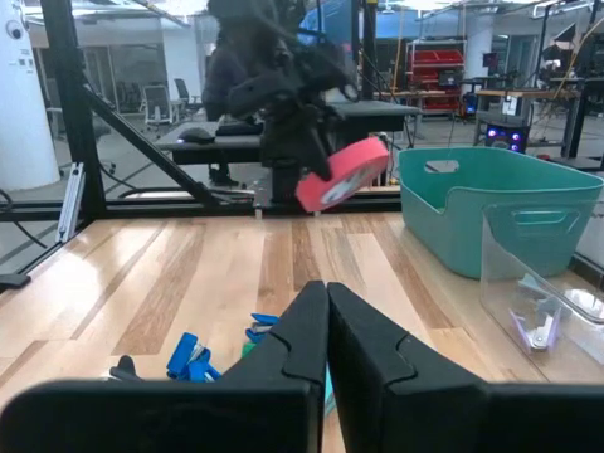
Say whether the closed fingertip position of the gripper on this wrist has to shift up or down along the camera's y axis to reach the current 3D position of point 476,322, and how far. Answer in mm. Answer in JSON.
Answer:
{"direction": "down", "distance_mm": 79}

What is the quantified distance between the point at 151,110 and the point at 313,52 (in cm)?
412.2

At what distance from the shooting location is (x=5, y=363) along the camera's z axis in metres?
0.365

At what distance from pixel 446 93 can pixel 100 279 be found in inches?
186.85

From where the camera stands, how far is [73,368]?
358mm

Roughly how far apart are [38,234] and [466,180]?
762 millimetres

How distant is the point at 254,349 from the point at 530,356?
1.259 ft

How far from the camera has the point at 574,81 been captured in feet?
12.887

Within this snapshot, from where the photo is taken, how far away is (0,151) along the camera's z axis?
8.769 ft

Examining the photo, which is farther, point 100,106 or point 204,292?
point 100,106

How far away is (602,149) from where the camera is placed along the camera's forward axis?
191.43 inches

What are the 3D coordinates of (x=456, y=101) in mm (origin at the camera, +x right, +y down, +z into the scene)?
(1721, -1402, 4686)

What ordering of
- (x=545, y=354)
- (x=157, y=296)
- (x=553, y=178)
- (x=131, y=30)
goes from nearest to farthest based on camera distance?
(x=545, y=354) < (x=157, y=296) < (x=553, y=178) < (x=131, y=30)

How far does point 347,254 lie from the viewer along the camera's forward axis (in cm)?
58.5

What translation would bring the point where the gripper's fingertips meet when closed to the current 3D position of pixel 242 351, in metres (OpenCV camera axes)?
(-0.062, 0.098, 0.272)

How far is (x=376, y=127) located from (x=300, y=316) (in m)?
1.202

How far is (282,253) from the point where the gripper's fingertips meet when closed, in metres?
0.487

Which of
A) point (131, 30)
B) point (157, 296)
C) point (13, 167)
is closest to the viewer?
point (157, 296)

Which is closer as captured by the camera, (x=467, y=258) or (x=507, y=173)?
(x=467, y=258)

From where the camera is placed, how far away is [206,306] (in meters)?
0.459

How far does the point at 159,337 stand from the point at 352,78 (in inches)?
13.43

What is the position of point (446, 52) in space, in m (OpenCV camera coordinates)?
(1.557, -1.889, 4.524)

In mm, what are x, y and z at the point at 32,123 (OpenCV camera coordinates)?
(-1839, -698, 2708)

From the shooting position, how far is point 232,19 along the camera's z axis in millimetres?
400

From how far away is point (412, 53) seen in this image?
4.489 meters

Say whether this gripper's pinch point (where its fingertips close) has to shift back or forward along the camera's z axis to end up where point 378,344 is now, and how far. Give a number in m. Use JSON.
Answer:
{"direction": "back", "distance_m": 0.038}

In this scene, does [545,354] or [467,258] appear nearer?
[545,354]
